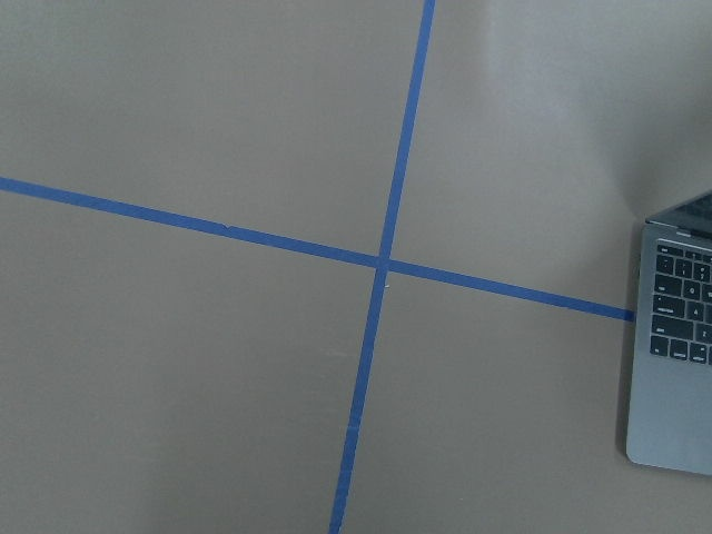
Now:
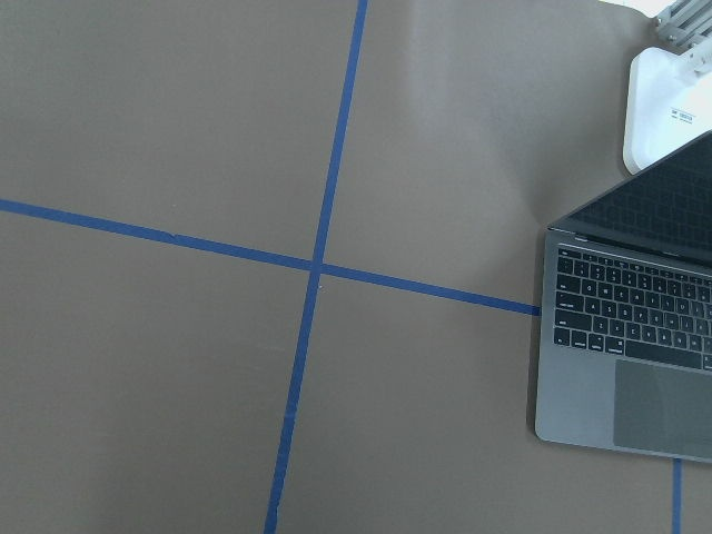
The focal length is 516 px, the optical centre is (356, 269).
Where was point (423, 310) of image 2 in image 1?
[501, 314]
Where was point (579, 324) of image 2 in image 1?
[679, 332]
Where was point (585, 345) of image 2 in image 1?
[686, 356]
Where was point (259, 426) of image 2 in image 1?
[320, 439]
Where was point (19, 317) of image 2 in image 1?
[66, 316]
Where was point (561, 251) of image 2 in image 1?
[660, 248]
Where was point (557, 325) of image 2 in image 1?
[654, 333]
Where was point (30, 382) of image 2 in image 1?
[78, 386]
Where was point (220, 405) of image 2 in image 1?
[278, 415]
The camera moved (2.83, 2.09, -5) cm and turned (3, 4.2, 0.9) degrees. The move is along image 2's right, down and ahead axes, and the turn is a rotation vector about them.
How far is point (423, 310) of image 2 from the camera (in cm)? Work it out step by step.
Same point in image 1: (501, 314)
Lens distortion: small
Corrected for the turn = (501, 314) rotated by (-3, -4.2, -0.9) degrees = (463, 338)
Disparity in x = 463 - 423 = 40 px
Pixels from centre = 463 - 356 = 107 px
Depth = (focal length · move right - pixels from centre · move ahead) / disparity = (516 · 2.83 - 107 · (-5)) / 40 = (1460.28 - (-535)) / 40 = 1995.28 / 40 = 49.9 cm
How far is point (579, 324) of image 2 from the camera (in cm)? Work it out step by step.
Same point in image 1: (679, 332)
Lens distortion: small
Corrected for the turn = (679, 332) rotated by (-3, -4.2, -0.9) degrees = (632, 352)
Disparity in x = 632 - 579 = 53 px
Pixels from centre = 632 - 356 = 276 px
Depth = (focal length · move right - pixels from centre · move ahead) / disparity = (516 · 2.83 - 276 · (-5)) / 53 = (1460.28 - (-1380)) / 53 = 2840.28 / 53 = 53.6 cm
